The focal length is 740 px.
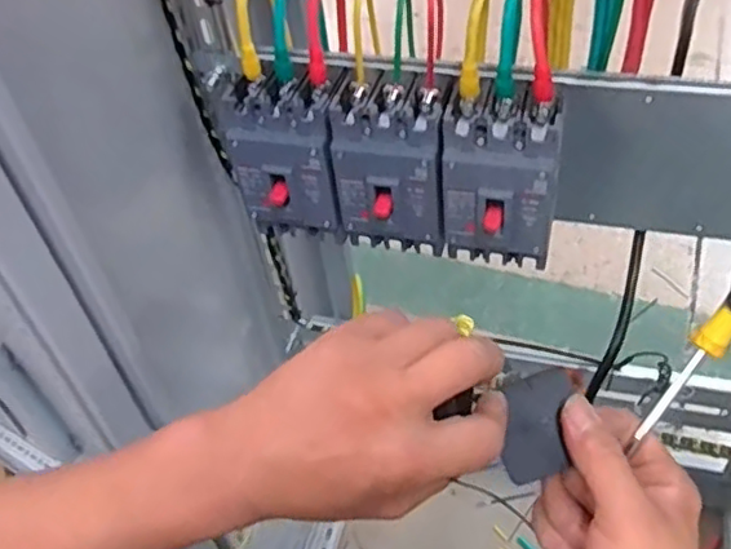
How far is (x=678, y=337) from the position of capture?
1.274 metres

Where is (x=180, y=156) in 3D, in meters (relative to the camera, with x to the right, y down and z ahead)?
(-0.158, -0.100, 0.635)

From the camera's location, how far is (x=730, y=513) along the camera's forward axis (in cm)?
102.3

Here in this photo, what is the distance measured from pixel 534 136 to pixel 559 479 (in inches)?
8.44

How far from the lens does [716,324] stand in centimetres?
38.4

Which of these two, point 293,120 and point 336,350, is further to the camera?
point 293,120

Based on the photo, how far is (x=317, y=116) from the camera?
0.508 metres

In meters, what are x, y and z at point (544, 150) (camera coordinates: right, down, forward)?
(0.116, -0.081, 0.475)

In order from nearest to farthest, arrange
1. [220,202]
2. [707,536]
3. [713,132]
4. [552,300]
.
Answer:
[713,132], [220,202], [707,536], [552,300]

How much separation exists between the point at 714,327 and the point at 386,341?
17.4 cm

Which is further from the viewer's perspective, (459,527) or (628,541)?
(459,527)

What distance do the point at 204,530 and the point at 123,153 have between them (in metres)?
0.347

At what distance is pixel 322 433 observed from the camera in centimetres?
34.7

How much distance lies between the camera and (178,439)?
37.7 cm

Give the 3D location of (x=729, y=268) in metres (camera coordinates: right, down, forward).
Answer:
(0.630, -0.011, 1.265)

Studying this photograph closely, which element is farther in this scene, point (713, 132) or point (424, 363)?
point (713, 132)

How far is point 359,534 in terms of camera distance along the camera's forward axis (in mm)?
1078

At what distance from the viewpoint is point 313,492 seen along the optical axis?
353 millimetres

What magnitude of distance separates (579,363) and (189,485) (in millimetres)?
455

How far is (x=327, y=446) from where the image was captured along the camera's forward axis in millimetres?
344

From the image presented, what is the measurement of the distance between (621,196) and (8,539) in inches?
17.60

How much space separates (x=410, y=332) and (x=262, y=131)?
22.6 cm

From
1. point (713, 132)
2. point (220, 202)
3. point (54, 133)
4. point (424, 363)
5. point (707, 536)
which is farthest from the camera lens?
point (707, 536)
